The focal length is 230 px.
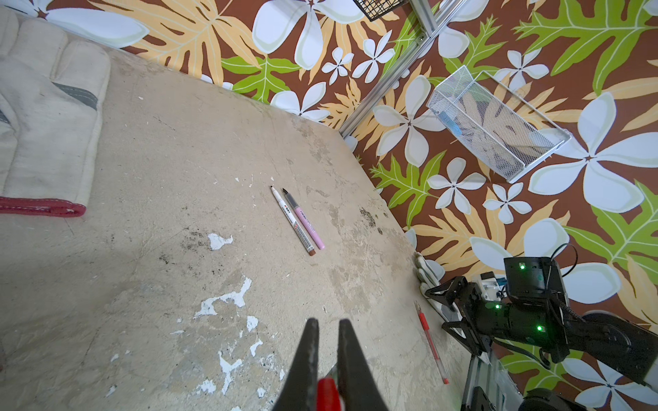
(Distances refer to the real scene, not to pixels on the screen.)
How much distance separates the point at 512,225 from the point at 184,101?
0.767 m

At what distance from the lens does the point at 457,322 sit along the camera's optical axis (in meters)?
0.498

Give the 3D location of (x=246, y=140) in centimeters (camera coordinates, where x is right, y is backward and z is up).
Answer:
(-15.2, -43.2, 10.9)

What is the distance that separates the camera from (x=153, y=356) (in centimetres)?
18.7

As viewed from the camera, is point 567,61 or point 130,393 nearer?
point 130,393

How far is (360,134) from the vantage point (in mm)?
867

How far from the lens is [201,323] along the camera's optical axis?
0.726 feet

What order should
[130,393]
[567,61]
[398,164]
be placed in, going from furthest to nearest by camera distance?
[398,164]
[567,61]
[130,393]

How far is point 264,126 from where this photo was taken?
504mm

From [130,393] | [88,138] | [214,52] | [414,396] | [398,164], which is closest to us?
[130,393]

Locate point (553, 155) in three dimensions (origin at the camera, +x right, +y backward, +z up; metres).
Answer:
(0.527, -0.536, 0.103)

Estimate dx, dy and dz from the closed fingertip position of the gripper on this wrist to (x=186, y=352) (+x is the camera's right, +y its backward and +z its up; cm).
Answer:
(-12.4, -10.7, -7.2)

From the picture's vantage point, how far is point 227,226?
30.0 centimetres

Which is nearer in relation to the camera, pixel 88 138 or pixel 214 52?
pixel 88 138

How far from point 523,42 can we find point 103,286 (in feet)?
2.894

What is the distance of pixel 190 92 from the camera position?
0.404m

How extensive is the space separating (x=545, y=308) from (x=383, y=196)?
0.513 meters

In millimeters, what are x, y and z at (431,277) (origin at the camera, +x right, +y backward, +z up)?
(276, -609, -183)

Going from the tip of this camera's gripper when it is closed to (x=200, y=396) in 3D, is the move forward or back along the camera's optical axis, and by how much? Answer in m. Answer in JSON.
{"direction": "forward", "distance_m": 0.096}

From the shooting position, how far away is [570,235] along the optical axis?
1.712ft

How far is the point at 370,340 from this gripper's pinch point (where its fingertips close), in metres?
0.305

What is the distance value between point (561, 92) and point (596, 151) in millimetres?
144

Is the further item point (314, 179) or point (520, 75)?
point (520, 75)

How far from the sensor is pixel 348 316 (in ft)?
1.156

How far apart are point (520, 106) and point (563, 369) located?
59.6 centimetres

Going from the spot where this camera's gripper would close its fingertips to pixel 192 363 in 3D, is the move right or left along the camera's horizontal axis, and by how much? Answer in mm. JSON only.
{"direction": "left", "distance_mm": 117}

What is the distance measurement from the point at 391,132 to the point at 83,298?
2.591 feet
